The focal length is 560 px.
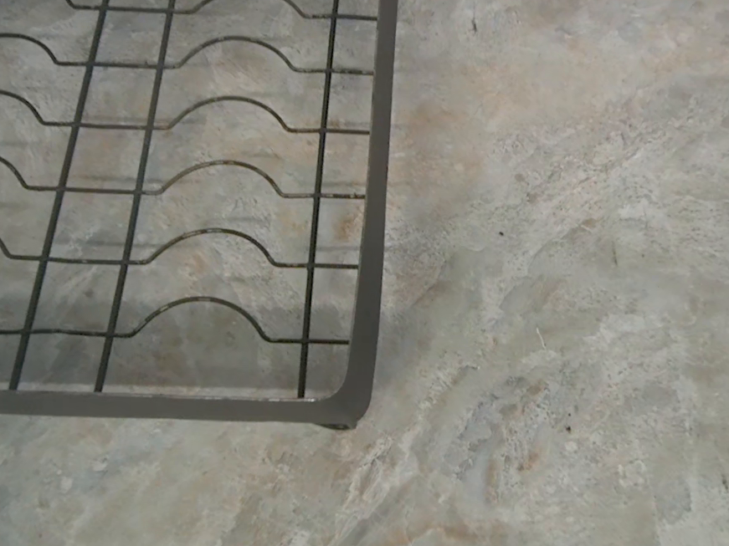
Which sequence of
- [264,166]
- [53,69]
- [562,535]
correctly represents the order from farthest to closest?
[53,69], [264,166], [562,535]

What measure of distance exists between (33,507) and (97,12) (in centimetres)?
24.5

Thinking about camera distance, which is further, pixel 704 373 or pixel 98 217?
pixel 98 217

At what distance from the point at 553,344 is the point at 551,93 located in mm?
144

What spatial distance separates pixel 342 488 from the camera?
0.264 meters

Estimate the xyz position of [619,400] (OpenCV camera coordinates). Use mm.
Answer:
(125, 59, 256)

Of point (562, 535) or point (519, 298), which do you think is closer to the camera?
point (562, 535)

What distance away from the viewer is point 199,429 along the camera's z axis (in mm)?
285

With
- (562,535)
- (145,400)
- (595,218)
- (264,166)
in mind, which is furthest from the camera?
(264,166)

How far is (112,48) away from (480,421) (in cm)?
27.2

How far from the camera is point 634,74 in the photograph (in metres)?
0.322

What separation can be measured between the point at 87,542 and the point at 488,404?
19.1 centimetres

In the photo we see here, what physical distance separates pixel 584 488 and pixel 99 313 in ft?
0.824

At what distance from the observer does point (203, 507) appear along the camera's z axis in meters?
0.272

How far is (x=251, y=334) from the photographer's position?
0.296 m

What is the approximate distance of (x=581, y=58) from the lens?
331 mm

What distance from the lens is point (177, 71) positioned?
1.132 ft

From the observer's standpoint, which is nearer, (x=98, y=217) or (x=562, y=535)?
(x=562, y=535)

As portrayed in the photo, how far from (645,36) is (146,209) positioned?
11.83 inches

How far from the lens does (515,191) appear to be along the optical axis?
1.002 ft

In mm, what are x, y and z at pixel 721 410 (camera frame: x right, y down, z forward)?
(175, 63, 245)

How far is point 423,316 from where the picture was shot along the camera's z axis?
11.32 inches

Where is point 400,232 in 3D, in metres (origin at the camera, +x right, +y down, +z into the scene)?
(0.021, -0.019, 0.306)
